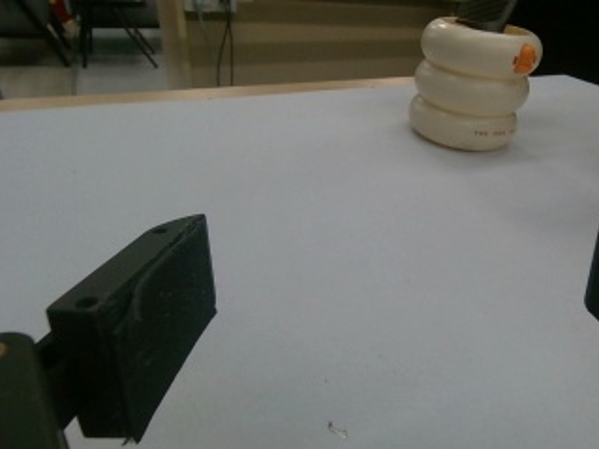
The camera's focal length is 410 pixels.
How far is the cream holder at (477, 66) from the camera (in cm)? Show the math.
Actual size ≈ 9.4 cm
Edges: (463, 149), (484, 33)
Size in pixels = sqrt((484 - 463)^2 + (149 - 33)^2) = 118 px
Distance from the camera = focal length * actual size / size in pixels = 410 * 9.4 / 118 = 32.7 cm
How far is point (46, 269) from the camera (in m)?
0.195
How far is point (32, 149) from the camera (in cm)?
29.0
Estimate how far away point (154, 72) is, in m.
2.697
